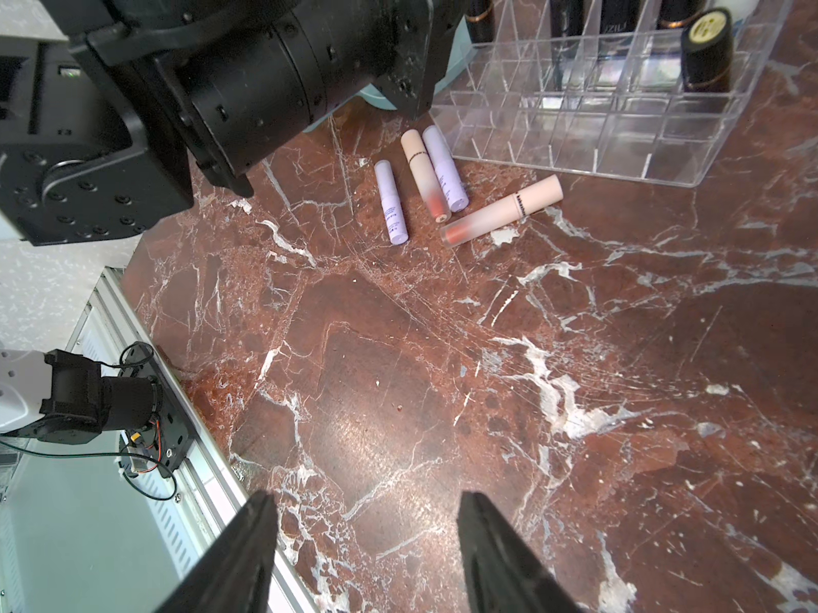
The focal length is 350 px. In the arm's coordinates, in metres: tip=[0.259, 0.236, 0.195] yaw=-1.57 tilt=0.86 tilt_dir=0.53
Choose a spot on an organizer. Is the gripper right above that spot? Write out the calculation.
Organizer: pixel (583, 105)
Going straight down, the gripper lands at: (499, 443)
Offset right in the picture ≈ 0.082 m
Offset up in the picture ≈ 0.233 m
Picture right, in the arm's axes = (cos(yaw), sin(yaw)) = (cos(-1.57), sin(-1.57)) = (0.001, -1.000)
Picture up, in the arm's axes = (-sin(yaw), cos(yaw)) = (1.000, 0.001)
Move = offset right × picture right + offset up × picture up = 0.082 × (0.001, -1.000) + 0.233 × (1.000, 0.001) = (0.233, -0.082) m
Goal = tip + move = (0.259, 0.236) + (0.233, -0.082) = (0.492, 0.154) m
Length of the move = √(0.233² + (-0.082)²) = 0.247 m
Lined up (within 0.02 m)? 0.247 ≥ 0.02, so no
